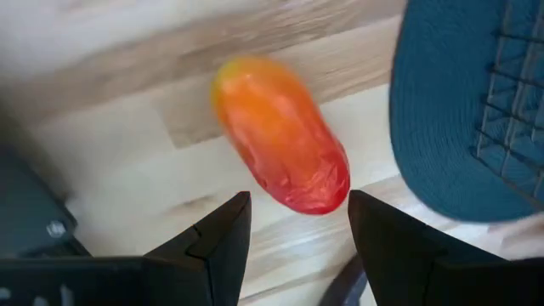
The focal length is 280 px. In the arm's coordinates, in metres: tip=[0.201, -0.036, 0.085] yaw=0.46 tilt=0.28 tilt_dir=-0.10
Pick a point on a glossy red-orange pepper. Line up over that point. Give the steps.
Glossy red-orange pepper: at (284, 140)
Going straight down, the gripper lands at: (275, 155)
Offset right in the image: about 0.005 m
Offset up in the image: about 0.008 m
Image right, in the arm's axes = (cos(yaw), sin(yaw)) = (cos(0.46), sin(0.46)) = (0.896, 0.444)
Image up, in the arm's axes = (-sin(yaw), cos(yaw)) = (-0.444, 0.896)
Move = offset right * image right + offset up * image up = 0.005 * (0.896, 0.444) + 0.008 * (-0.444, 0.896) = (0.001, 0.009) m
Goal = tip + move = (0.201, -0.036) + (0.001, 0.009) = (0.202, -0.027) m
Distance to move = sqrt(0.001^2 + 0.009^2) = 0.009 m
Lined up to begin with (within 0.02 m)? 0.009 < 0.02, so yes
